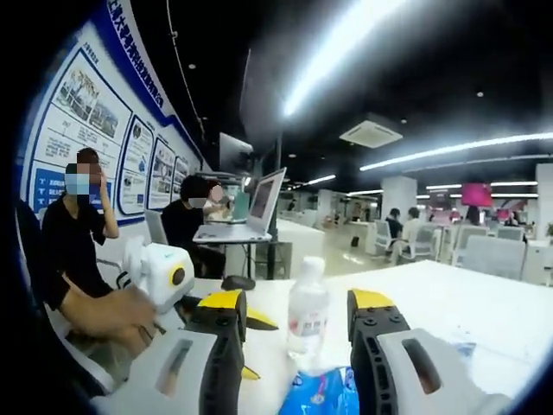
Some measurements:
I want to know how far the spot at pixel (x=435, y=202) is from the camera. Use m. 2.91 m
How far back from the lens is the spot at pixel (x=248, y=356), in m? 0.22 m
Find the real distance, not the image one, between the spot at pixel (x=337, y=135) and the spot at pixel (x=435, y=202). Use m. 2.53 m
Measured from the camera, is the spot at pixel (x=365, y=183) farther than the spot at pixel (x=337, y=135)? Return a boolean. true
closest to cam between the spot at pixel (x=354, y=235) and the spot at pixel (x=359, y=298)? the spot at pixel (x=359, y=298)
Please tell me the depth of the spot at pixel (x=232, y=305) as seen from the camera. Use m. 0.09 m
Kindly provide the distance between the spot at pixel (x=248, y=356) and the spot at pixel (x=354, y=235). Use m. 4.86 m
